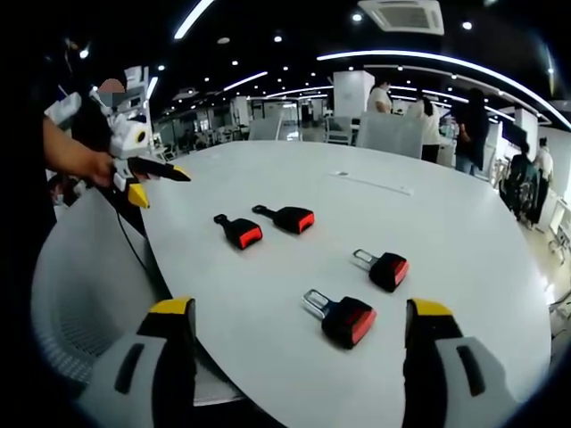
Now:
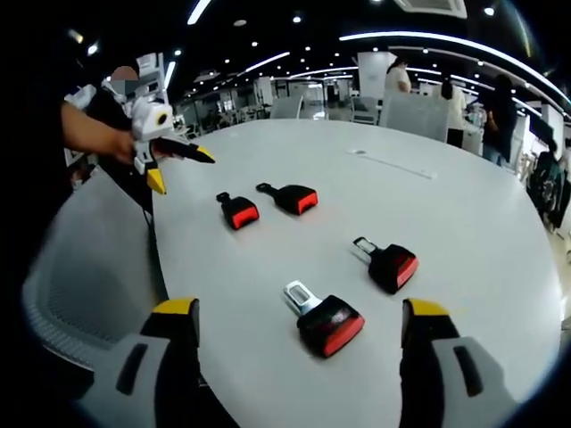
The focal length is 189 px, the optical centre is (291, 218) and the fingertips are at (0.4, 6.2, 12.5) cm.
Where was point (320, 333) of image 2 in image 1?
[345, 326]
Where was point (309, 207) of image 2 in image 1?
[307, 226]
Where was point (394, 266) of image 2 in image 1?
[391, 270]
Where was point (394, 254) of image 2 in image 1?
[389, 260]
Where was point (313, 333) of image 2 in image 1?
[338, 327]
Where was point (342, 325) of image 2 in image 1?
[361, 318]
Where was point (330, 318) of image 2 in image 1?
[350, 315]
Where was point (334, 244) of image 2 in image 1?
[334, 257]
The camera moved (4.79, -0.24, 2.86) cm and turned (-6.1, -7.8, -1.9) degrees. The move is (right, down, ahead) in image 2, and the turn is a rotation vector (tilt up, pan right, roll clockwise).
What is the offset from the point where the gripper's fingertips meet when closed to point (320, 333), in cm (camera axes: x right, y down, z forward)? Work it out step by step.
Match in image 1: (345, 326)
Lens distortion: too large to triangulate
Depth by eye ≈ 13.6 cm
Right of the camera ≈ 2.4 cm
Down from the camera ≈ 9.6 cm
From the fingertips = (right, down, depth) − fingertips = (2.4, 9.6, 13.6) − (0.4, 6.2, 12.5) = (2.0, 3.4, 1.1) cm
Is that point where the fingertips would close? no
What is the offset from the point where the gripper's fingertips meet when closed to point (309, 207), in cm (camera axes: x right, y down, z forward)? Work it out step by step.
Match in image 1: (307, 226)
Lens distortion: small
With the camera's turn undone = (307, 226) rotated by (6.1, 7.8, 1.9) degrees = (333, 207)
Disparity in x = 333 − 309 = 24 px
Pixels from centre = 333 − 291 = 42 px
Depth = (focal length × move right − pixels from centre × move ahead) ÷ disparity = (189 × 4.79 − 42 × 2.86) ÷ 24 = (905.31 − 120.12) ÷ 24 = 785.19 ÷ 24 = 32.7 cm
Right of the camera = (x − centre x) × depth ÷ focal length = (309 − 291) × 32.7 ÷ 189 = 3.1 cm
Down from the camera = (y − centre y) × depth ÷ focal length = (207 − 218) × 32.7 ÷ 189 = -1.9 cm
From the fingertips = (right, down, depth) − fingertips = (3.1, -1.9, 32.7) − (0.4, 6.2, 12.5) = (2.7, -8.1, 20.2) cm
Is that point where the fingertips would close? no
